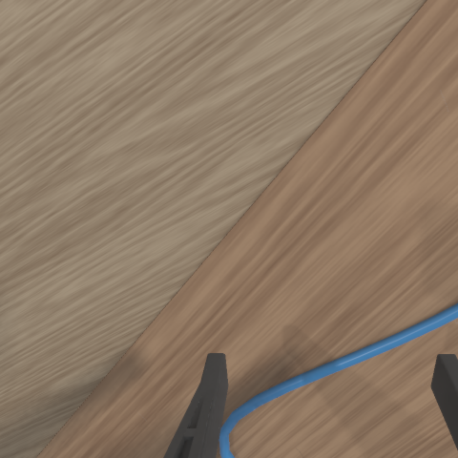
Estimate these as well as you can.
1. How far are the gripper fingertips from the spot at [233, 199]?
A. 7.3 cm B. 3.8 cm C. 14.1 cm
A
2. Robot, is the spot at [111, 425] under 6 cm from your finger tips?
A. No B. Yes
A
